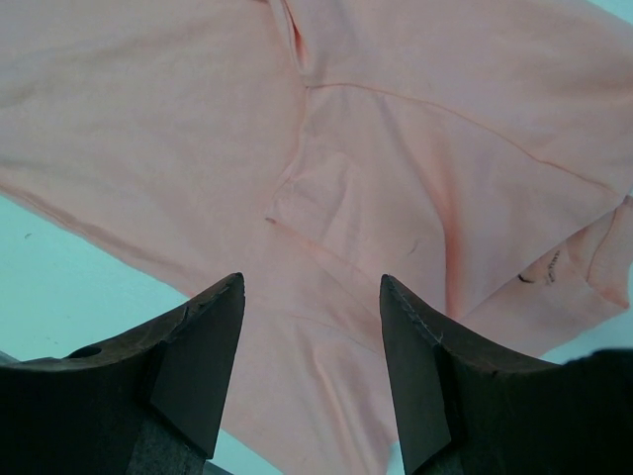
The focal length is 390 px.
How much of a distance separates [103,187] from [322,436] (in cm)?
26.6

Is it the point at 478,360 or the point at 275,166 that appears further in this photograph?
the point at 275,166

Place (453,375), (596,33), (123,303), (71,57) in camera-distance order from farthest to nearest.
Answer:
(123,303), (71,57), (596,33), (453,375)

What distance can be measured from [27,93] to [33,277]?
144 mm

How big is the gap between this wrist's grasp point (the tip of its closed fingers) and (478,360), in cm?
8.6

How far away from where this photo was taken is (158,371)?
7.4 centimetres

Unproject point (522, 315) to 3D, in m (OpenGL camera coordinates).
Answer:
(0.147, -0.059, -0.286)

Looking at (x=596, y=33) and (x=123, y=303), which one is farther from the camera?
(x=123, y=303)

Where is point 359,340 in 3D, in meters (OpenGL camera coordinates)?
(0.027, -0.082, -0.304)

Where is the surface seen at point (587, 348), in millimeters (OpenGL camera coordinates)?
(200, -86, -293)

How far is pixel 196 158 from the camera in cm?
28.5

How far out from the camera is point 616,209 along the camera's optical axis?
27.0cm

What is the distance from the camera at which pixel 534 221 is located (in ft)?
0.877

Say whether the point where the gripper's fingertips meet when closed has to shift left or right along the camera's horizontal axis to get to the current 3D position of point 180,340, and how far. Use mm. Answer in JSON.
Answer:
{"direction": "left", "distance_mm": 26}

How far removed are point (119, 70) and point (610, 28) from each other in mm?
334

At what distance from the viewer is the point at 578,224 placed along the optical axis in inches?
10.48

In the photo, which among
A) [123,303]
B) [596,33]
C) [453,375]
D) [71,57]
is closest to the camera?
[453,375]

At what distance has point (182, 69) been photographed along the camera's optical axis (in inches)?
10.74

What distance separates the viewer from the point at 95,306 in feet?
1.039

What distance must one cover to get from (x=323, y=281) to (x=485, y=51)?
0.194 m

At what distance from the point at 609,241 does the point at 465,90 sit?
0.150 metres

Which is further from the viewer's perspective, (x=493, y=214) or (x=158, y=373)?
(x=493, y=214)

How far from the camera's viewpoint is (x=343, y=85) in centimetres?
26.6

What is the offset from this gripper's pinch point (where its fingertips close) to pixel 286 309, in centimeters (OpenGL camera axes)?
(-2.4, -3.9, -15.4)

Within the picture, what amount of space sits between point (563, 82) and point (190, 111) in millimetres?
257

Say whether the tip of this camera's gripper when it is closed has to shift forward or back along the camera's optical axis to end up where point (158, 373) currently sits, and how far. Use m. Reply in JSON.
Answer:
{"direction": "back", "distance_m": 0.075}

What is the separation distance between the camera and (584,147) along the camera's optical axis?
26.3 centimetres
